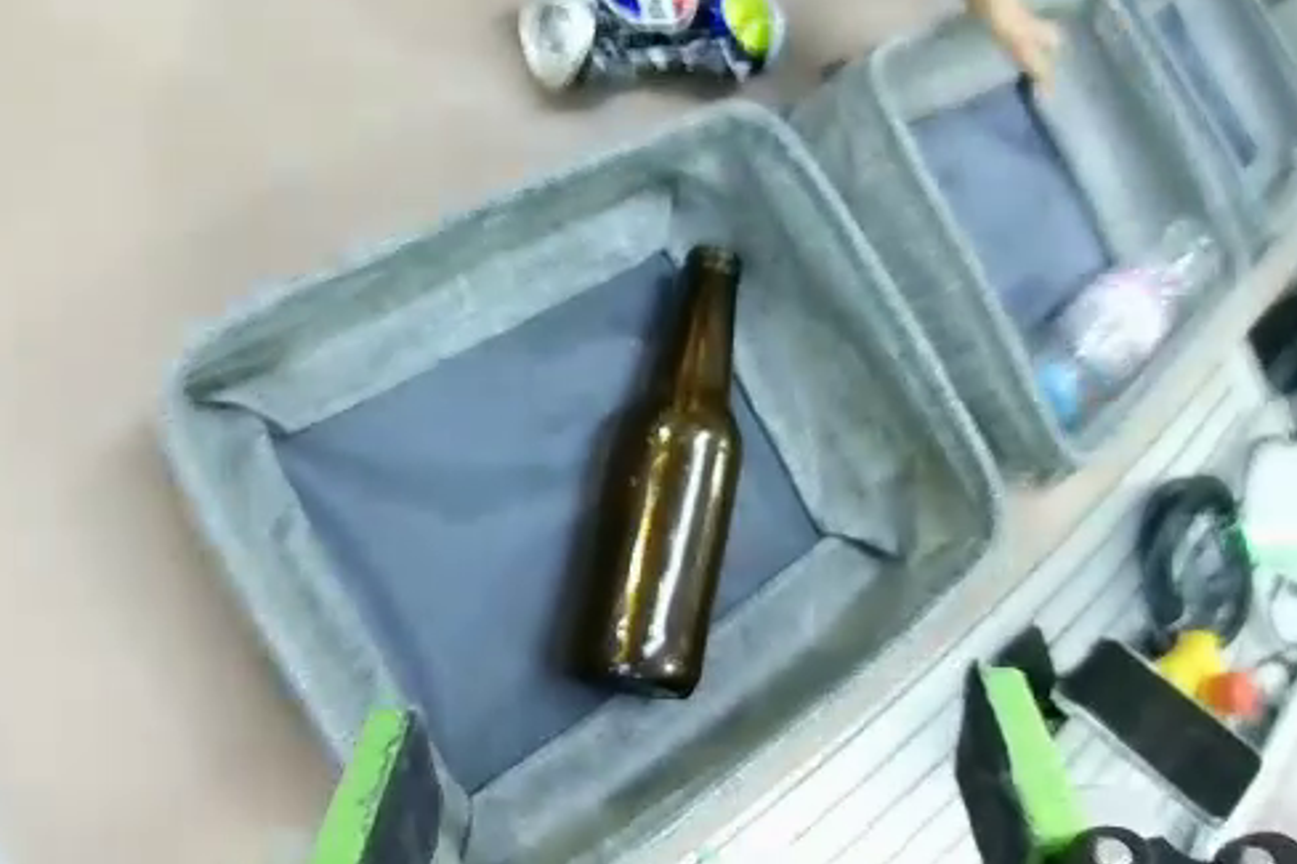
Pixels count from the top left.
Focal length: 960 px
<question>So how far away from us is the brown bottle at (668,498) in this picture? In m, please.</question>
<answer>Approximately 0.366 m</answer>
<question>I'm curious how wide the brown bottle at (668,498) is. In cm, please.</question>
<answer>Approximately 4.8 cm</answer>
